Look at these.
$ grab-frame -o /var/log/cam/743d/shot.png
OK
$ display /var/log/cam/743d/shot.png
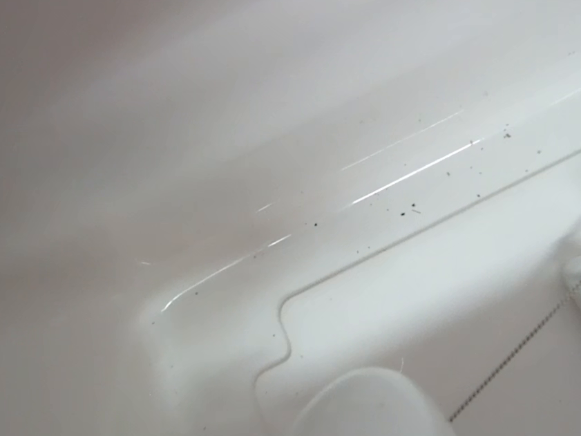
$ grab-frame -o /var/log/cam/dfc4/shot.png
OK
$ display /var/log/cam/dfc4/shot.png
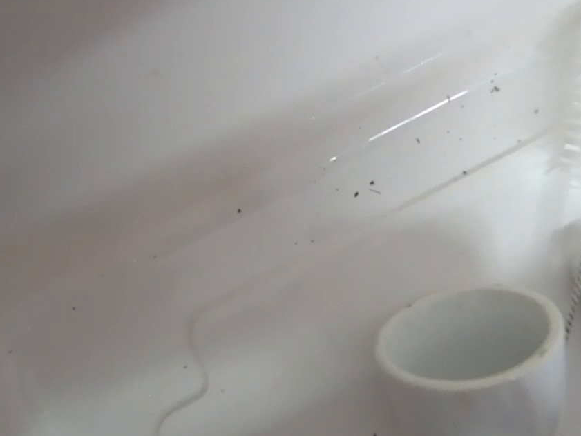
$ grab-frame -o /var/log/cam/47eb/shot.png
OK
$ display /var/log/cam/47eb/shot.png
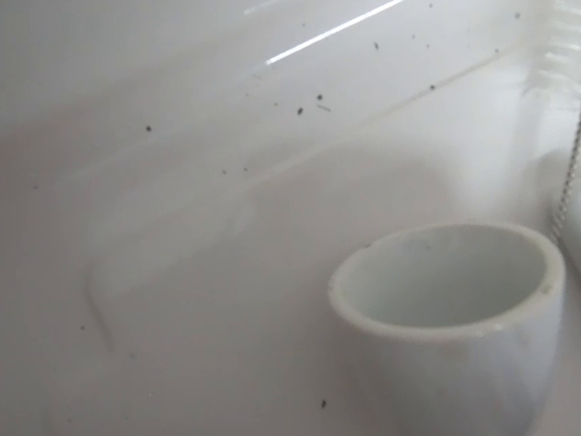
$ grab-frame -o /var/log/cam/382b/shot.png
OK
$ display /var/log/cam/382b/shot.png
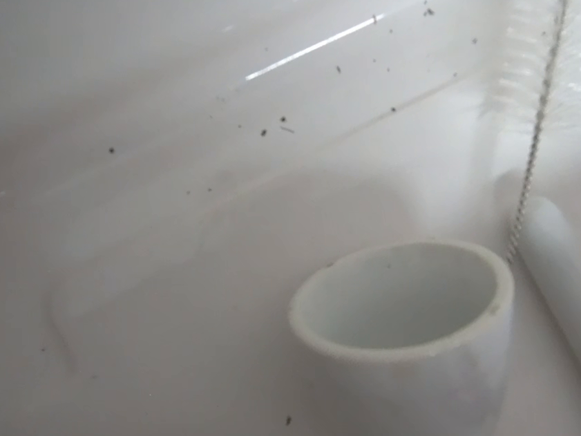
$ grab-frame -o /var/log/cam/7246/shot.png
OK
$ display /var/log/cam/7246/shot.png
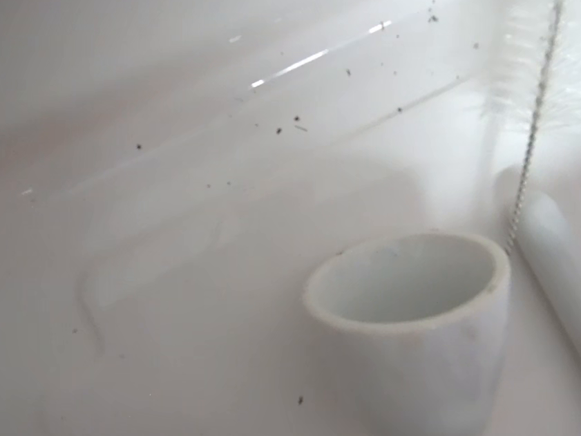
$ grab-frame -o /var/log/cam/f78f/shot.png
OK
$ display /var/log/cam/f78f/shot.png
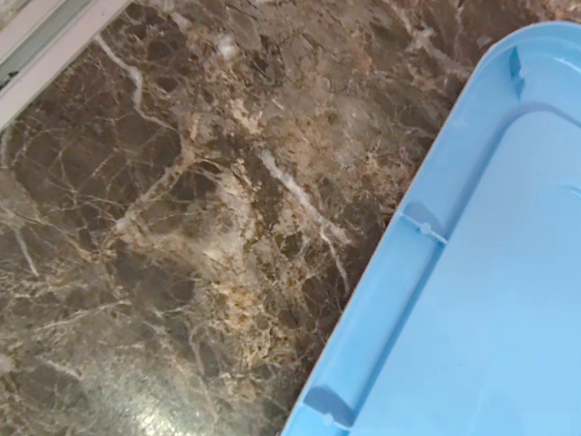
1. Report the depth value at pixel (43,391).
7.4 in
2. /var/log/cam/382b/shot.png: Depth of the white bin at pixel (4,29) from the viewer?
3.9 in
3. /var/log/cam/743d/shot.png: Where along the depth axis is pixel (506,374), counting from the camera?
6.4 in
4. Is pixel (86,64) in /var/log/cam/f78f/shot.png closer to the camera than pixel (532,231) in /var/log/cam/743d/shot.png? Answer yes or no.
no
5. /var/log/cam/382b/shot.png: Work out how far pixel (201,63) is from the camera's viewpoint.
3.9 in
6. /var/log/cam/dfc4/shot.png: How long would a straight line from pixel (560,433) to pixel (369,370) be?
2.2 in
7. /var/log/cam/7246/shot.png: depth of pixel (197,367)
4.5 in
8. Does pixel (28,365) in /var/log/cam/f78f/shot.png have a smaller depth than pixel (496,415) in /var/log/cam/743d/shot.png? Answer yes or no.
no
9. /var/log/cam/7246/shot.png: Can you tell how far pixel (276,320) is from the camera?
4.5 in
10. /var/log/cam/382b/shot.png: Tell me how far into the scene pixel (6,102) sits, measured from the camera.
4.0 in
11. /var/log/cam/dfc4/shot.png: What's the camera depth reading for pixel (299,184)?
5.0 in
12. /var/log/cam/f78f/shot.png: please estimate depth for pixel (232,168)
7.3 in
